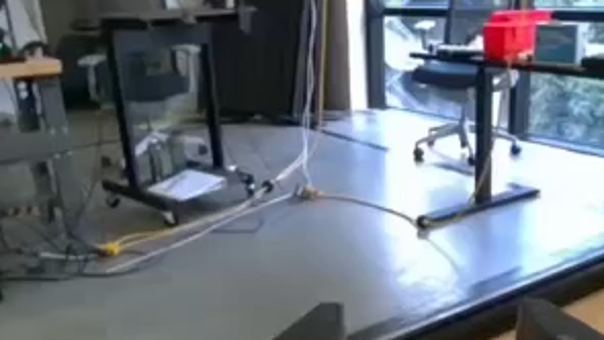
Taking the point at (121,279) as the reference, the point at (228,125) is farther away by 2.3 meters.
Of the point at (246,255) and the point at (523,23), the one with the larger depth is the point at (246,255).
The z-distance from the camera to the point at (385,179) is 3.6 meters.
The scene depth at the point at (461,218) is 3.0 meters.
From the lens, the point at (226,242) is about 2.9 meters away.
The 3D distance between the point at (523,23) and the point at (226,242) comes to 1.5 meters.
